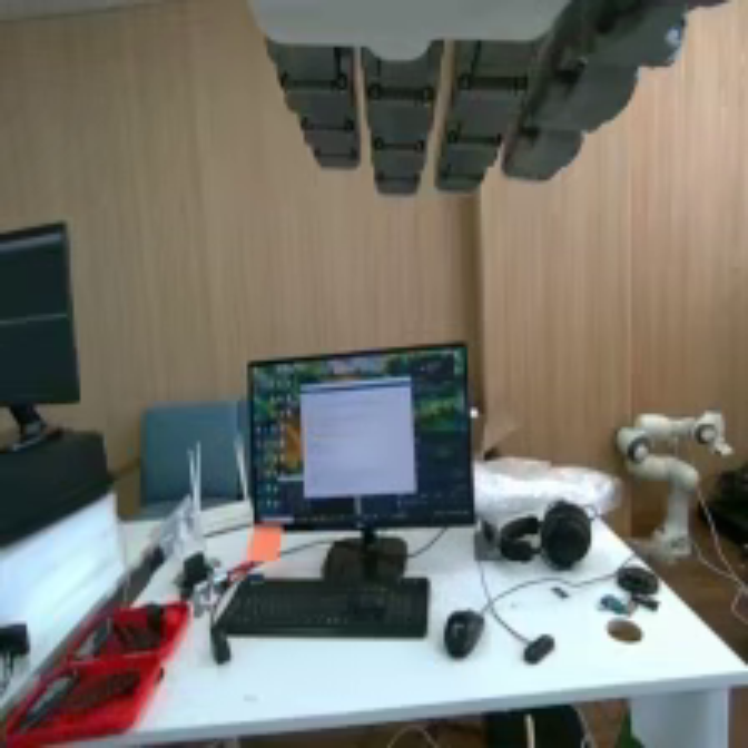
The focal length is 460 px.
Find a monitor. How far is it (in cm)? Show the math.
Location: (379, 439)
Endpoints: (251, 466), (468, 457)
Span in the image = sqrt((468 - 251)^2 + (466 - 457)^2) = 217 px
Physical span: about 53.8 cm
Depth = focal length * physical span / span in the image = 460 * 53.8 / 217 = 114.0 cm
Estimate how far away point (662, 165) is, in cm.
265.5
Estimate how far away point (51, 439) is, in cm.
119.9
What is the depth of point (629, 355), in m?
2.627
